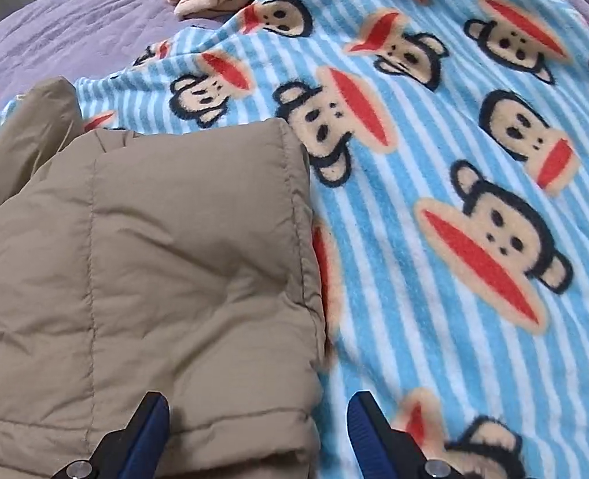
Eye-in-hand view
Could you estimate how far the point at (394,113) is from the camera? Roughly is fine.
around 20 centimetres

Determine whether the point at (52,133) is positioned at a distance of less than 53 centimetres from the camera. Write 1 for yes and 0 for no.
1

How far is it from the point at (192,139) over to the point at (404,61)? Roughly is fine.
around 18 centimetres

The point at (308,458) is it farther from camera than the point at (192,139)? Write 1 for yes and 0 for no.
0

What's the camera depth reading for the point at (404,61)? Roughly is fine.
around 24 centimetres

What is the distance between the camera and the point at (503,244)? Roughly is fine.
around 15 centimetres

